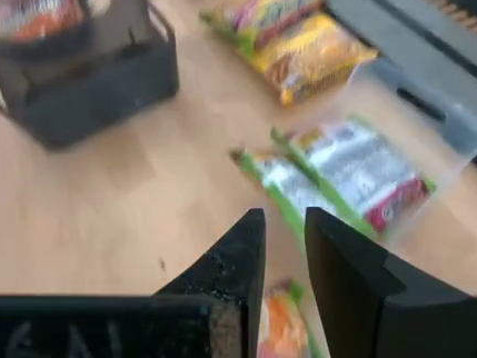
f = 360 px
Query: Project the fingertip-to-green-edged Lime Chili Shrimp packet at (374, 185) vector onto the approach axis: how long is it? [centimetres]
Result: Approximately 17.2 centimetres.
Query: teleop check: sideways distance from claw to the green-edged Lime Chili Shrimp packet at (374, 185)? [centimetres]
Result: Maybe 9.2 centimetres to the right.
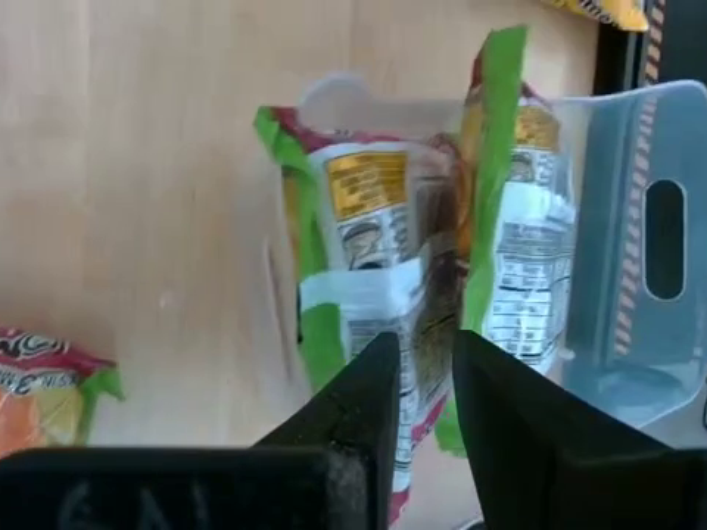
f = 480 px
Query: Project the fingertip-to-packet at (3, 384) vector onto the approach axis: how long is it? [centimetres]
Result: Approximately 1.1 centimetres.
Query: teleop check: sideways distance from claw to the packet at (3, 384)? [centimetres]
Result: Maybe 11.0 centimetres to the left.
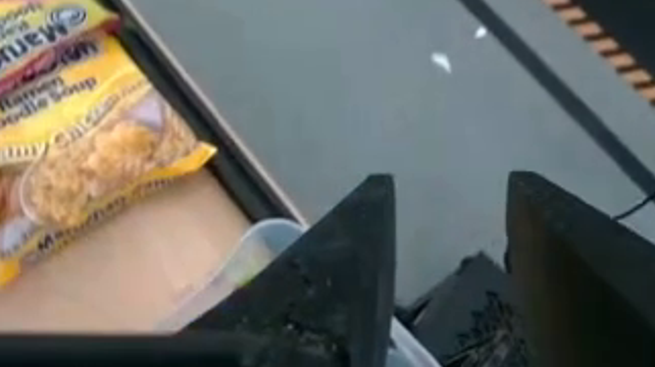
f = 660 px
Query: Project the fingertip-to-yellow packet at (80, 141) vector onto the approach axis: how long is it? [centimetres]
Result: Approximately 24.6 centimetres.
Query: teleop check: sideways distance from claw to the yellow packet at (80, 141)? [centimetres]
Result: Maybe 18.4 centimetres to the left.
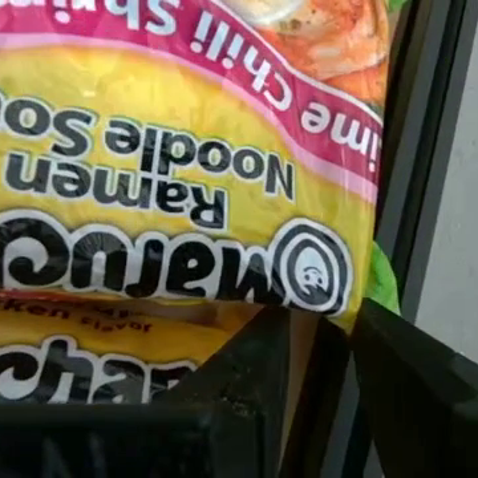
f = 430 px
Query: teleop check: sideways distance from claw to the lime chili shrimp packet at (117, 148)? [centimetres]
Result: Maybe 3.8 centimetres to the left.
